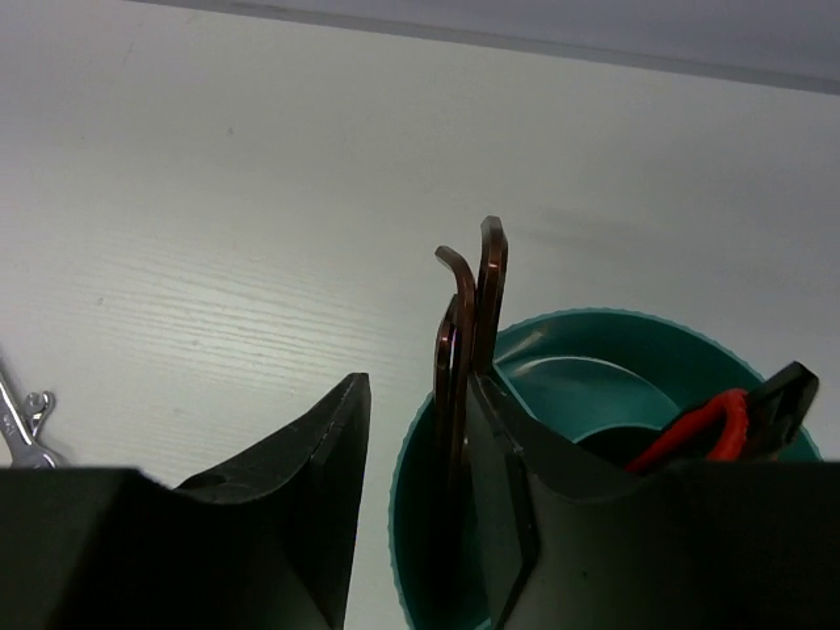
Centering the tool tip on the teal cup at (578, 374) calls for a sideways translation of 0.07 m right.
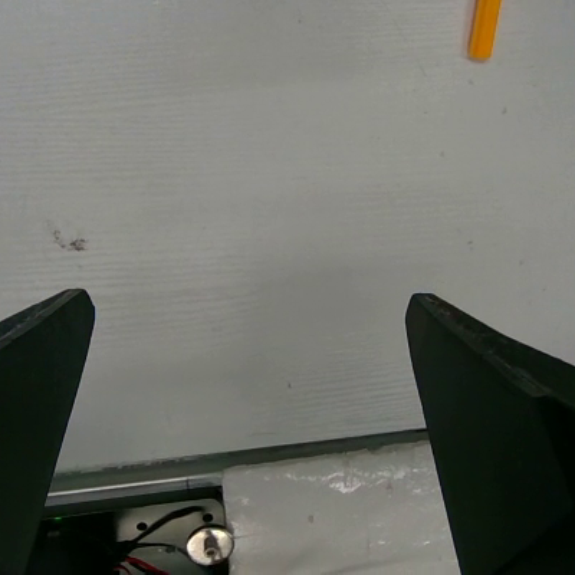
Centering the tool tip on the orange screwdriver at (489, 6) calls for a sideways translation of 0.11 m right.
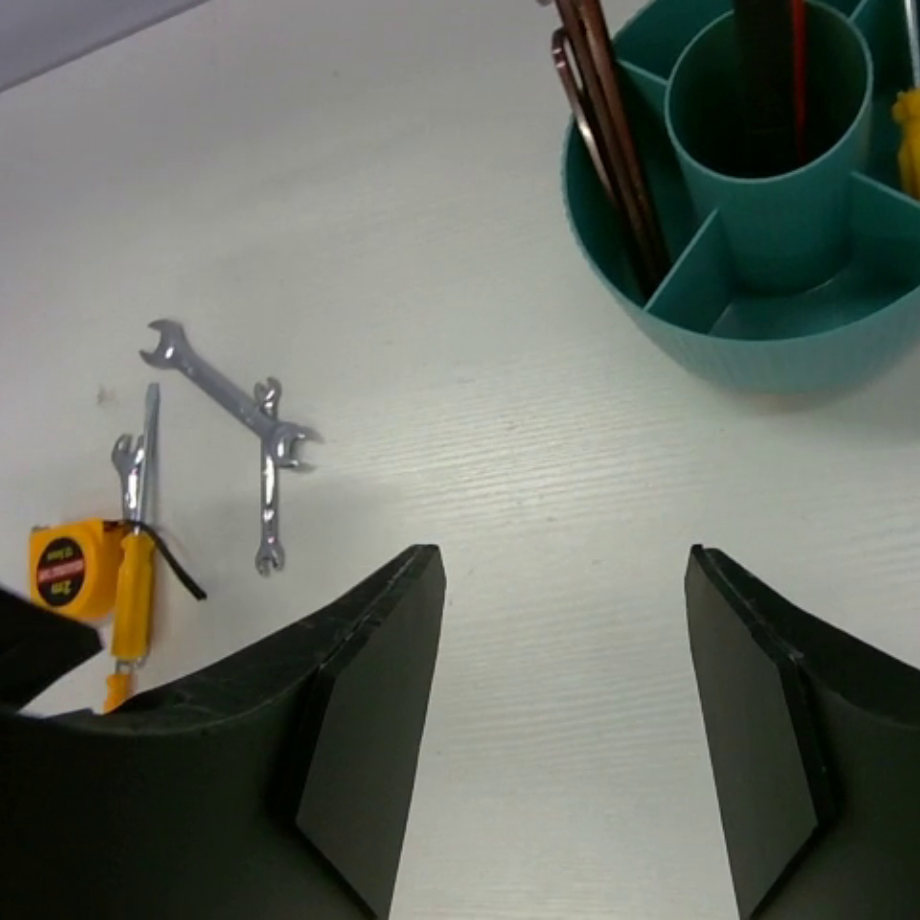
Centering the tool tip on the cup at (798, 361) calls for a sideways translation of 0.08 m right.
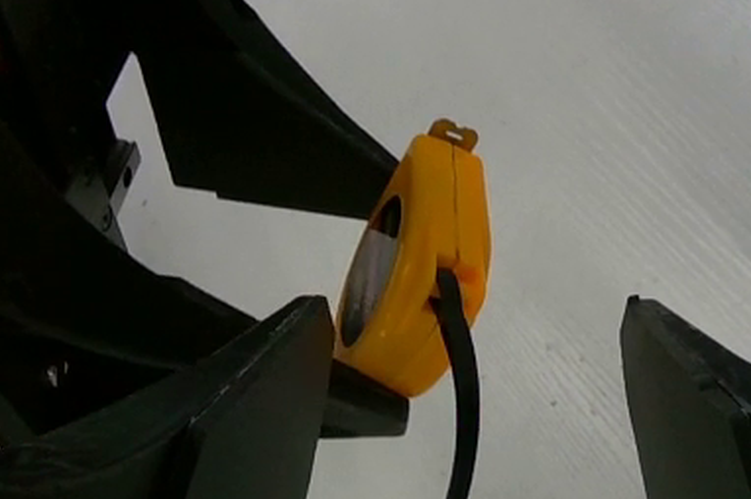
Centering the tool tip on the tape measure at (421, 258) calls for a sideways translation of 0.01 m left.
